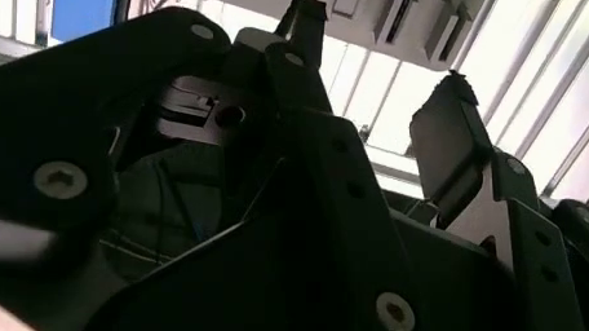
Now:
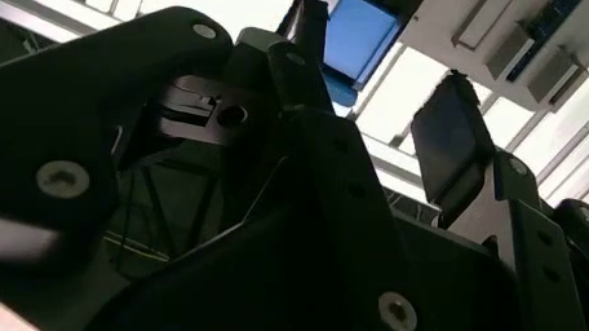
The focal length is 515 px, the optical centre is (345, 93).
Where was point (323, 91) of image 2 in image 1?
on the gripper
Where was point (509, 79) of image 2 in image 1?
[389, 41]
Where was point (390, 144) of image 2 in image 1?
hidden
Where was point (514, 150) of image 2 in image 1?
hidden
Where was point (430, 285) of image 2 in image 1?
on the gripper
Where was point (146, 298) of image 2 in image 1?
on the gripper
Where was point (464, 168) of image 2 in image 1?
on the gripper
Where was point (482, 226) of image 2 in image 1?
on the gripper
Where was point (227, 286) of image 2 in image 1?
on the gripper
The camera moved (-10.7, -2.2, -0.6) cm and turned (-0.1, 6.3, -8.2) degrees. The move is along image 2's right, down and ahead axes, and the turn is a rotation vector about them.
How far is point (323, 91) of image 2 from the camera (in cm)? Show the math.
Match in image 1: it moves with the camera, so can't triangulate
Depth ≈ 10.6 cm
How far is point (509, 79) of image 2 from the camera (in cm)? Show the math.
Match in image 1: (389, 41)
Lens distortion: small
With the camera's turn undone = (389, 41) rotated by (0.1, -6.3, 8.2) degrees = (339, 43)
Parallax in x = 339 − 509 = -170 px
Pixels from centre = 339 − 345 = -6 px
Depth = (focal length × move right − pixels from centre × move ahead) / parallax = (515 × (-10.7) − (-6) × (-0.6)) / (-170) = (-5510.5 − 3.6) / (-170) = -5514.1 / (-170) = 32.4 cm
